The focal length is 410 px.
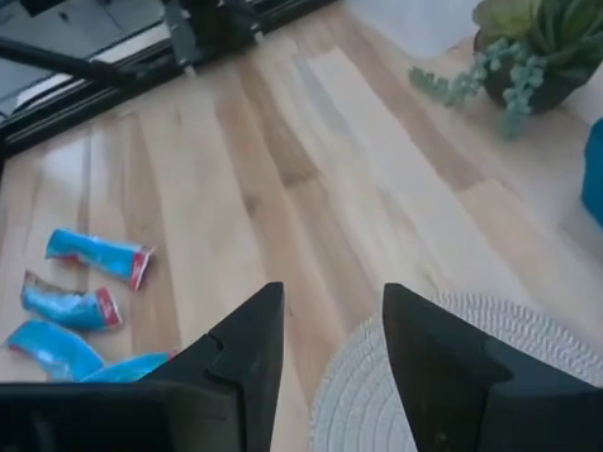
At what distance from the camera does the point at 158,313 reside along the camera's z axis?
366 mm

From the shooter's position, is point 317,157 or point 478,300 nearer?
point 478,300

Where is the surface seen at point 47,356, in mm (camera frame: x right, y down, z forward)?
(-221, 114, 352)

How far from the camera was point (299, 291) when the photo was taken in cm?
33.9

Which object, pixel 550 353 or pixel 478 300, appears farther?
pixel 478 300

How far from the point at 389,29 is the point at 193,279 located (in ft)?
1.234

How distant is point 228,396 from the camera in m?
0.053

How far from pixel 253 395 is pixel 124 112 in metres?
0.592

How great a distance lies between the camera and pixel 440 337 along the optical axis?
2.93 inches

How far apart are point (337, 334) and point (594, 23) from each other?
285mm

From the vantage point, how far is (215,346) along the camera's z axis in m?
0.069

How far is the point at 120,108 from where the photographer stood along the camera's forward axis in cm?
58.2

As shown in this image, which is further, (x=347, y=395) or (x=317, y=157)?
(x=317, y=157)

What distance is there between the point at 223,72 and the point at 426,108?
0.935 ft

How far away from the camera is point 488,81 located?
357mm

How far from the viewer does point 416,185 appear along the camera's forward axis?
366 millimetres

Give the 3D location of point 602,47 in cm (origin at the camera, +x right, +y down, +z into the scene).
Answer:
(21.8, -13.0, 30.0)

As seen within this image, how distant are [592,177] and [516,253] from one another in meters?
0.072

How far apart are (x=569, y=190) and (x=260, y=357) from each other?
1.105ft

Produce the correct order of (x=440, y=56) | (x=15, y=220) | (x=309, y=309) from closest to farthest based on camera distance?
(x=309, y=309) → (x=440, y=56) → (x=15, y=220)

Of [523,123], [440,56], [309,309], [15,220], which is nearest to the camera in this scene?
[309,309]

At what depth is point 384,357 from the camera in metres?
0.282

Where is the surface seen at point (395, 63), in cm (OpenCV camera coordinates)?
(10.7, -18.4, 46.8)
